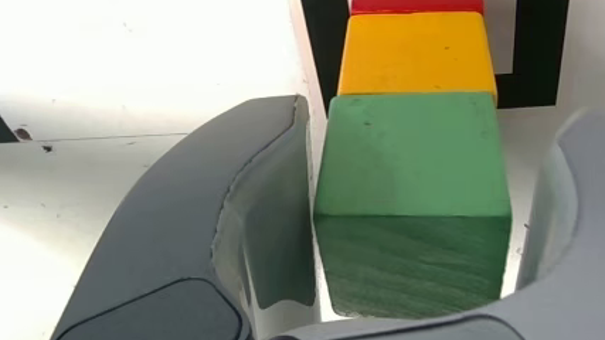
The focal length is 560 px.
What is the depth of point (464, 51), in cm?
14.3
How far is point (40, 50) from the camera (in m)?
0.250
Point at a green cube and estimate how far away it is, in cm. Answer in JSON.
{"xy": [411, 200], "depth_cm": 10.6}
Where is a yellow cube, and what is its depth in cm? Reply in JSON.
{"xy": [421, 51], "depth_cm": 14.5}
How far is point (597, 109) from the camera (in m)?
0.226
